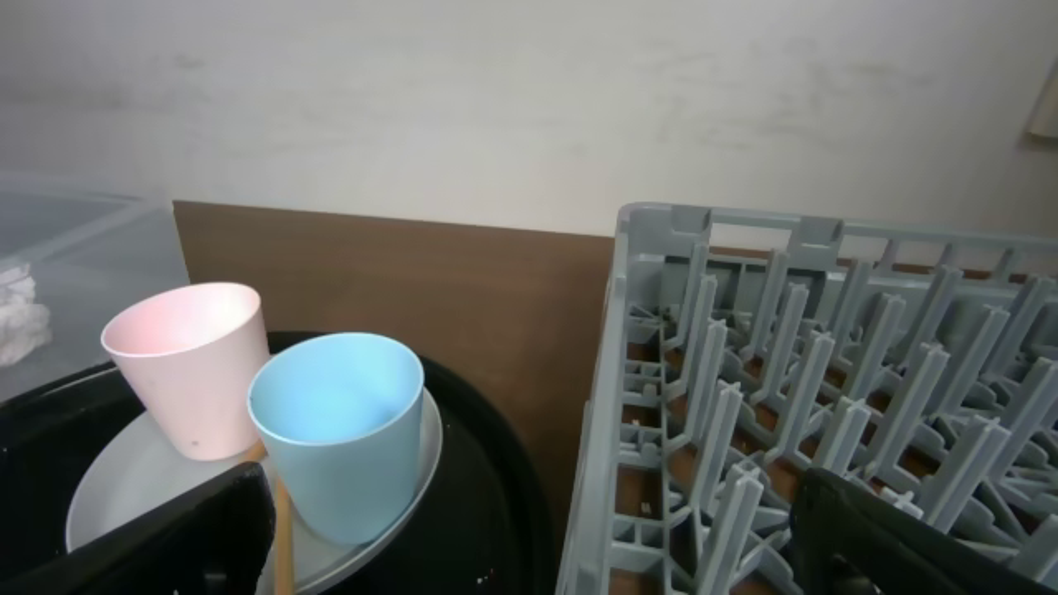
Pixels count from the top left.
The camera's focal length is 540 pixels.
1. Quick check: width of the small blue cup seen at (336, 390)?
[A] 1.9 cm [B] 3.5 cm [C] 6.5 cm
[C] 6.5 cm
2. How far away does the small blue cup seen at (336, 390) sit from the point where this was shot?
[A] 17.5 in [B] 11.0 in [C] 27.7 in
[B] 11.0 in
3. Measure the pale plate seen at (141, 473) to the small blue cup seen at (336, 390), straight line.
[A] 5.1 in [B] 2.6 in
[A] 5.1 in
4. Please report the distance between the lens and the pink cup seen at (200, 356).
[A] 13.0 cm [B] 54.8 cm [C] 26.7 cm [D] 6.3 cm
[C] 26.7 cm
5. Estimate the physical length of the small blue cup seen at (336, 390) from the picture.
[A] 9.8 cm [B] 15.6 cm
[A] 9.8 cm
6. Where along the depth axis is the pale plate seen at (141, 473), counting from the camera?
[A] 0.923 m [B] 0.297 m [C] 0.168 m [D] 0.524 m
[B] 0.297 m
